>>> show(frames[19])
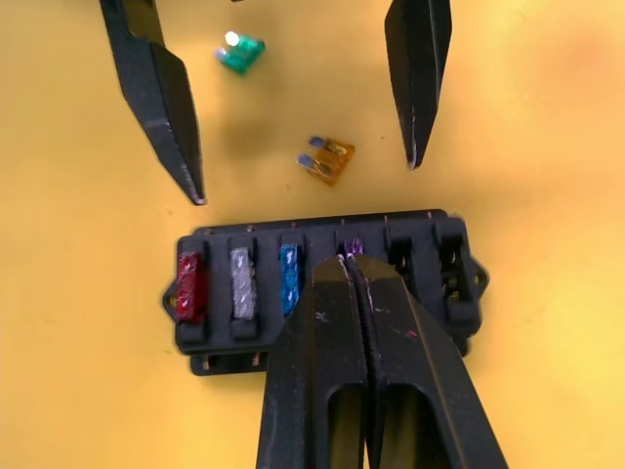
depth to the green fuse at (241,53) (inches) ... 6.3
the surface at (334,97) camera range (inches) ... 6.2
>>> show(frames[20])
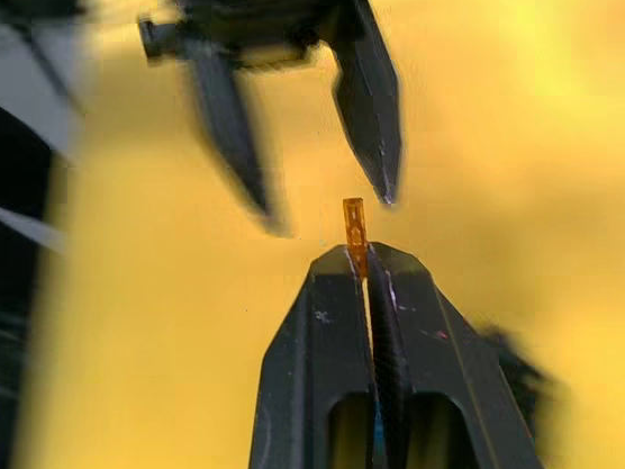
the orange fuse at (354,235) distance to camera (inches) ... 4.1
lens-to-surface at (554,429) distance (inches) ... 6.3
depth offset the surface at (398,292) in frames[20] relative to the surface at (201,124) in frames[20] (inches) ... -2.2
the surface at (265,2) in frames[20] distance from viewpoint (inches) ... 5.2
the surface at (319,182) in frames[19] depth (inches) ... 5.8
